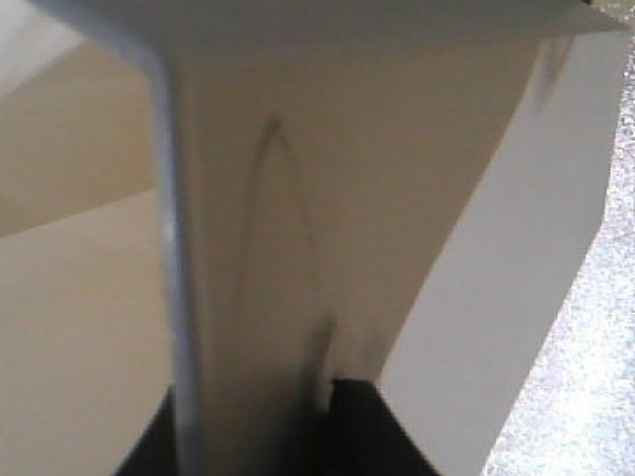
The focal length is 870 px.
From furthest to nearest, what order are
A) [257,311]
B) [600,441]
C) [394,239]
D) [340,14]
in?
[600,441], [394,239], [340,14], [257,311]

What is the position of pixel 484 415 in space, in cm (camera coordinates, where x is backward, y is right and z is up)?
(-26.5, 5.0, -5.3)

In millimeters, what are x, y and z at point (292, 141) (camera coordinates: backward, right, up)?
(-94, -3, 10)

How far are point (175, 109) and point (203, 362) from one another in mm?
26

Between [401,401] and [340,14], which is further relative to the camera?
[401,401]

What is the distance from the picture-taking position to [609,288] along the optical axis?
70.5cm

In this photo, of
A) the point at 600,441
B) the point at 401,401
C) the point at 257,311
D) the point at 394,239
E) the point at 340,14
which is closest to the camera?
the point at 257,311

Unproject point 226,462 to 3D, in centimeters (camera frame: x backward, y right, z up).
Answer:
(-9.1, -0.9, -2.4)

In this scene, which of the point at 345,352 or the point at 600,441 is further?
the point at 600,441

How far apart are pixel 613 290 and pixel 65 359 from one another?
0.490 metres

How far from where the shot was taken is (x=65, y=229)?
466mm

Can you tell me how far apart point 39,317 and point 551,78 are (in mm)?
252

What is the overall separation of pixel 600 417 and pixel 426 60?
0.653 meters

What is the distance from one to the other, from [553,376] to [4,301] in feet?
1.579

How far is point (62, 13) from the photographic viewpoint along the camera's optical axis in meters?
0.077

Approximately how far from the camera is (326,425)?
0.347 feet

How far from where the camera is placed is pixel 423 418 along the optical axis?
0.186 meters

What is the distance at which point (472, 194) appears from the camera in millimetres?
175

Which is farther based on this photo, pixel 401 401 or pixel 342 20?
pixel 401 401

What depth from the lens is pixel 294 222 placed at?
0.099m

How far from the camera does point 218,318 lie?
0.084 metres

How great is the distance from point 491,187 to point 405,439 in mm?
100

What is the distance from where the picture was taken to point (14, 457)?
279 millimetres
